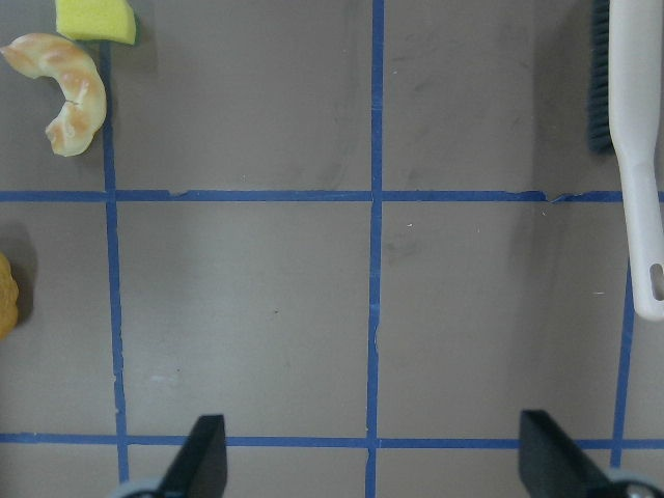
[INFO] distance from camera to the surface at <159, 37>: 426 millimetres
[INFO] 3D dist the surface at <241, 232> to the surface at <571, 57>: 334 millimetres
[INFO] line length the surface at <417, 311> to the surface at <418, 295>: 16 millimetres
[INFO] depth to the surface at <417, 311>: 452 millimetres
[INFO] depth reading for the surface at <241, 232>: 445 millimetres
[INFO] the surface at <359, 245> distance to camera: 445 millimetres
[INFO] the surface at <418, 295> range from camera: 450 millimetres
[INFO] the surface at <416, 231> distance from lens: 443 millimetres
